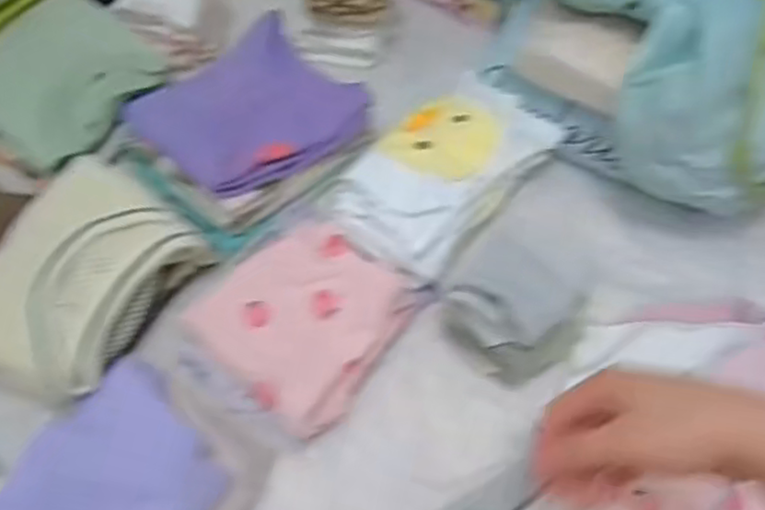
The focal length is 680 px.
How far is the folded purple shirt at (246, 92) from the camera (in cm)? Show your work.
Edge pixels: (123, 117), (369, 98)
Actual span ≈ 25.1 cm
Span in pixels = √((369 - 123)² + (117 - 98)²) = 247 px
Depth = focal length · actual span / span in pixels = 680 · 25.1 / 247 = 69.1 cm
